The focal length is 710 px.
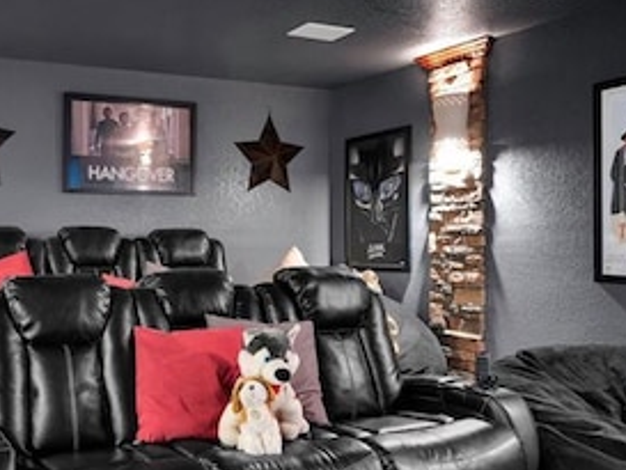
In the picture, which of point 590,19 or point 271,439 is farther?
point 590,19

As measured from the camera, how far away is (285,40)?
4.53m

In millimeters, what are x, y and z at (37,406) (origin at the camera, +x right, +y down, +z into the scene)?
(-957, 602, 2339)

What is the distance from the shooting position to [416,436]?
8.52 ft

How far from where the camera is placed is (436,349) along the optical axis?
189 inches

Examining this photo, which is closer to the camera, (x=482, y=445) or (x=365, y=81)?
(x=482, y=445)

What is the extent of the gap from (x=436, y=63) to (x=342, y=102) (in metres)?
1.16

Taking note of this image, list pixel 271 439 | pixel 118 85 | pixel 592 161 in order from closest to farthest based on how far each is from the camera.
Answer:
pixel 271 439 < pixel 592 161 < pixel 118 85

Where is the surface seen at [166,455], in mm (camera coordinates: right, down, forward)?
(-490, 731, 2304)

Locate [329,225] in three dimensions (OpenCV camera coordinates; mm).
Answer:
(96, -76, 6146)

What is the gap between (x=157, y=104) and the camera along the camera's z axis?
5229 millimetres

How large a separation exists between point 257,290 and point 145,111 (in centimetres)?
249

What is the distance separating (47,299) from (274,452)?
0.96 metres

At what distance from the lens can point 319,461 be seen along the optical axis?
2.33 metres

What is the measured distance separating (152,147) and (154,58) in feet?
2.31

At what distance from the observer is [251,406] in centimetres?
241

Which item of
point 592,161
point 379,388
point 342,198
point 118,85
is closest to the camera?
point 379,388

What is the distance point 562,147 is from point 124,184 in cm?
283

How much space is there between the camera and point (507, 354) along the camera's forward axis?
463cm

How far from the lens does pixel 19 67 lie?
4.64 m

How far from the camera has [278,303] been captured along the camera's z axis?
125 inches

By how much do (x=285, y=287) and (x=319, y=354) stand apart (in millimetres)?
339
